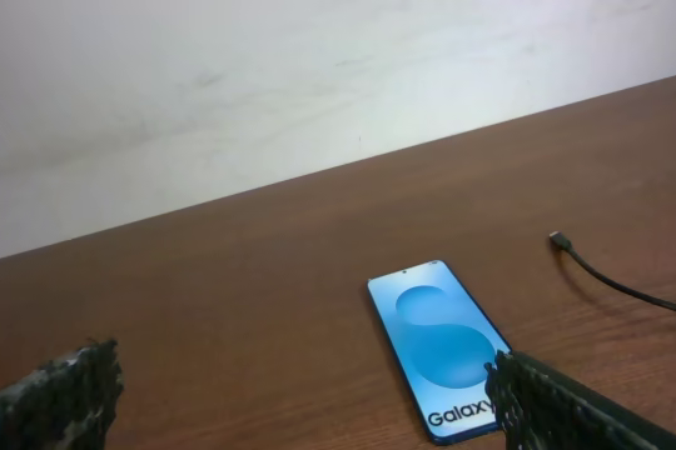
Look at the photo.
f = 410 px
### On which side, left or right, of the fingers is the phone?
right

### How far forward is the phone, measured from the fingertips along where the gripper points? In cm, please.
16.1 cm

